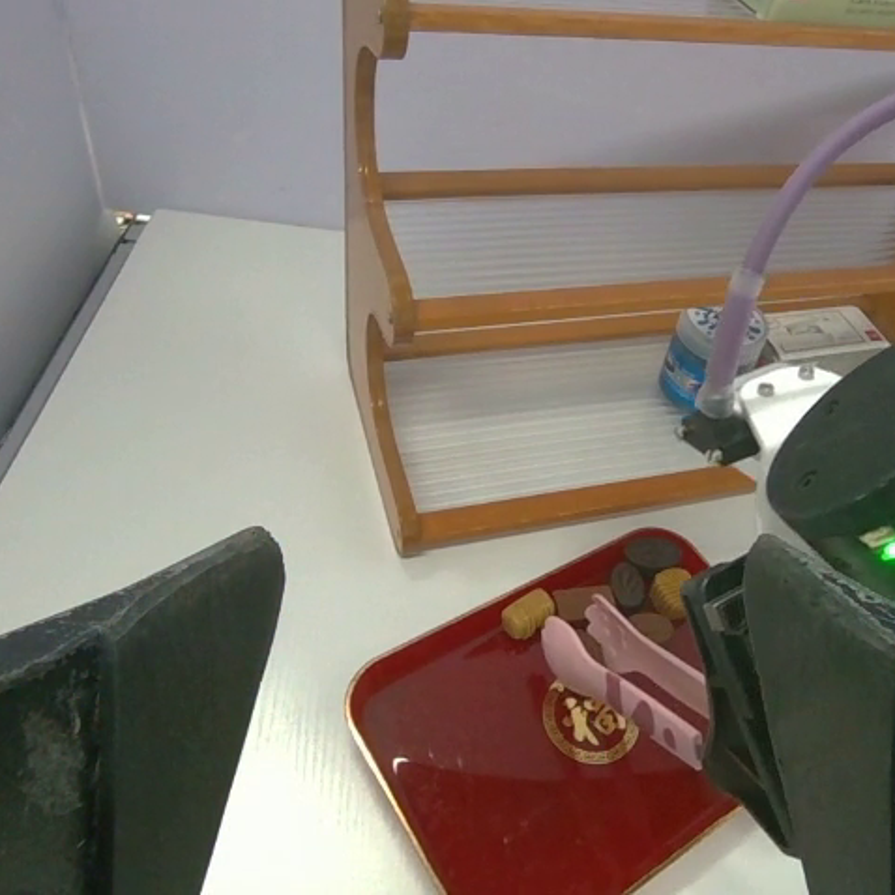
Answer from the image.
the red tray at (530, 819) along-axis distance ahead of gripper: 3.3 cm
